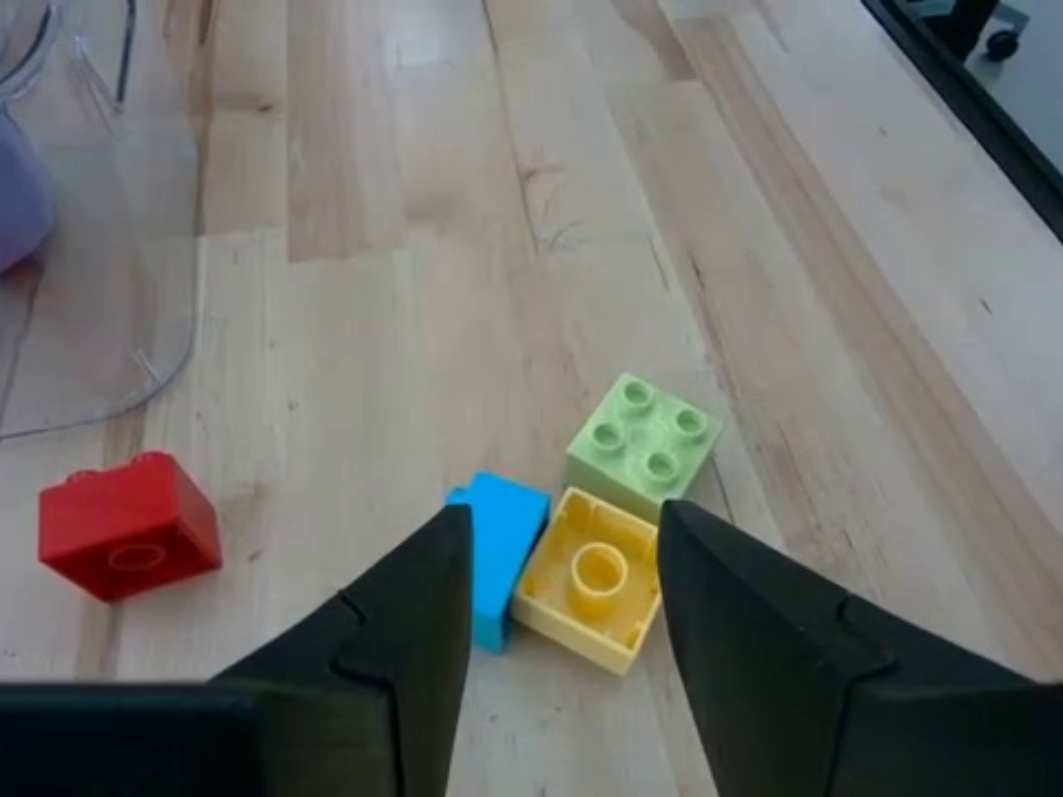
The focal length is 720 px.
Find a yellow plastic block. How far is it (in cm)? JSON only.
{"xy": [590, 587], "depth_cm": 17.4}
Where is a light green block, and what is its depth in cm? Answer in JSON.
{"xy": [638, 452], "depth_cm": 18.9}
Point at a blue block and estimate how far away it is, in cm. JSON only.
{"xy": [506, 505], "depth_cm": 16.9}
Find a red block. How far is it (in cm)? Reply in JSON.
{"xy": [127, 516], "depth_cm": 16.8}
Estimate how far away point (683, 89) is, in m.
0.31
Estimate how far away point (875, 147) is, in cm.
28.5
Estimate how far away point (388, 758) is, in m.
0.06
